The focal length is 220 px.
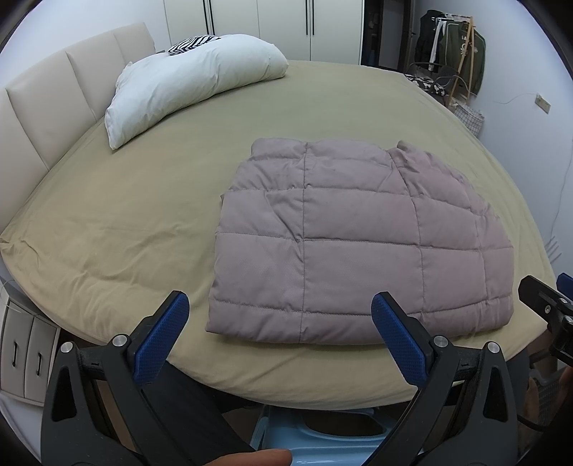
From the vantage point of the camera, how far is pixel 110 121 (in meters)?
0.49

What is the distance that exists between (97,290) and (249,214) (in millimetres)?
293

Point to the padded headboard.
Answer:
(47,118)

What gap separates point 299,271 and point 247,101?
0.69 metres

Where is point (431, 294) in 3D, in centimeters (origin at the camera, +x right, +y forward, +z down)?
(16.0, 19.0, 6.9)

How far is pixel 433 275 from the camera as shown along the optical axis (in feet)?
0.65

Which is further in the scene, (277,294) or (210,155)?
(210,155)

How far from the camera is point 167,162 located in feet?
1.55

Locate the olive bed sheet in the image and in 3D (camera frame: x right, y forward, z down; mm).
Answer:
(143, 215), at (-268, 368, -30)

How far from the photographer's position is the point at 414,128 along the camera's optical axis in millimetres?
561

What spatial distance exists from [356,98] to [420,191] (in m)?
0.65

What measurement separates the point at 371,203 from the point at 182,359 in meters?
0.29

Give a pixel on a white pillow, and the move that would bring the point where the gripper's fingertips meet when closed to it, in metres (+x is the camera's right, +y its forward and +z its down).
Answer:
(186,86), offset (-0.332, 0.466, -0.538)

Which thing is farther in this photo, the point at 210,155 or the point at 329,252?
the point at 210,155

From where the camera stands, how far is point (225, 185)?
1.312 feet

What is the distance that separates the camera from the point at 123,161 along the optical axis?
507mm

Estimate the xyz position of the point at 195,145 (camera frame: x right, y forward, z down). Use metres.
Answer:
(-0.225, 0.513, -0.222)

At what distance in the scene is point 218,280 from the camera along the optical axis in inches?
8.54

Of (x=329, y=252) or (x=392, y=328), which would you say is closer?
(x=392, y=328)

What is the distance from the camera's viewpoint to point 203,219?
34.5 cm

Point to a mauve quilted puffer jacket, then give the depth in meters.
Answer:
(358, 244), 0.221 meters
